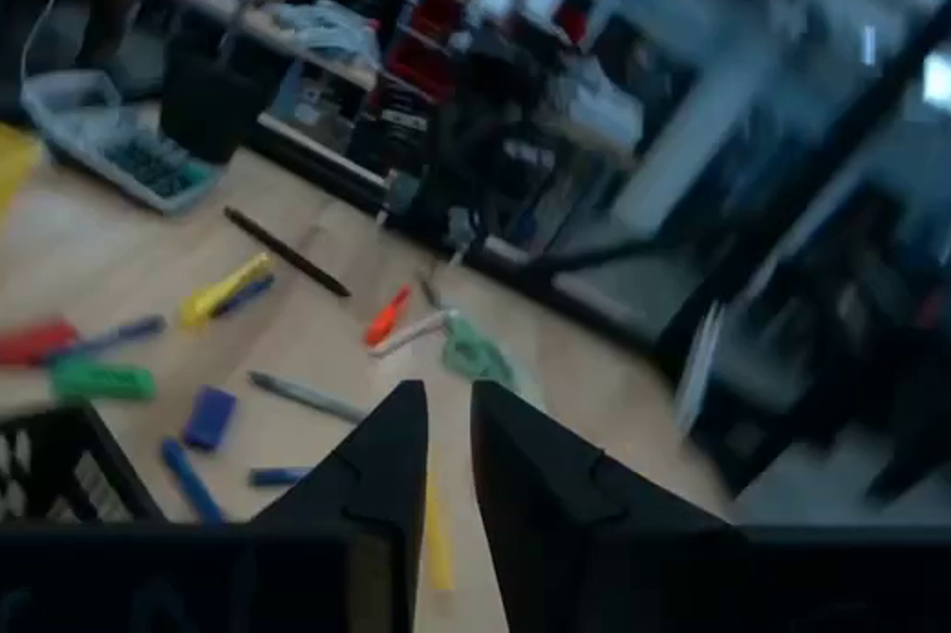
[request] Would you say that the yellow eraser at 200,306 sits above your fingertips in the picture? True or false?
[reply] True.
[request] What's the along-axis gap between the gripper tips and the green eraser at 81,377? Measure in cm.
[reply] The green eraser at 81,377 is 17.5 cm ahead.
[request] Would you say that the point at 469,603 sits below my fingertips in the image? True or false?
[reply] True.
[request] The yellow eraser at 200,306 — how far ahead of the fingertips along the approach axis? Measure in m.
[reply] About 0.274 m, forward only.
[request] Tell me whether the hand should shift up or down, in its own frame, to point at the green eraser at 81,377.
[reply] In the gripper frame, the vertical direction toward the green eraser at 81,377 is down.
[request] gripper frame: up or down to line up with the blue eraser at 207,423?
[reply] In the gripper frame, pointing straight at the blue eraser at 207,423 requires the gripper to move down.
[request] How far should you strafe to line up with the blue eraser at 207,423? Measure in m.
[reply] About 0.116 m left, I think.
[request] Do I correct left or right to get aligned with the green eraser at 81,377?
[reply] It's left for the green eraser at 81,377.
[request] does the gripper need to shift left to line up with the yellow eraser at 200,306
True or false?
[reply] true
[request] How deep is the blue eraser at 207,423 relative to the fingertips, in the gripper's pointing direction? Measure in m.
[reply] It's 0.184 m.
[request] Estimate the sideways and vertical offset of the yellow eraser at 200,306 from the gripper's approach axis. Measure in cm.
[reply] It's 14.5 cm left and 7.7 cm down in the gripper's frame.
